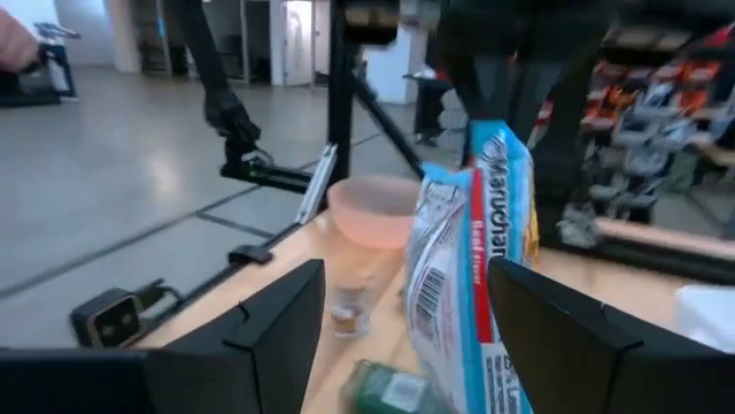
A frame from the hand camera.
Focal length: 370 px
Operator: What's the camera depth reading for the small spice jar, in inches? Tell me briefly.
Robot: About 14.3 inches.
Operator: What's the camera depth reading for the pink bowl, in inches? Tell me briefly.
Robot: About 24.5 inches.
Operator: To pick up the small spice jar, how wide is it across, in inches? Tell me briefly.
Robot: The small spice jar: about 1.5 inches.
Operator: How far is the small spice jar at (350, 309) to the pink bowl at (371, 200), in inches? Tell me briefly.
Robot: Straight line: 11.1 inches.
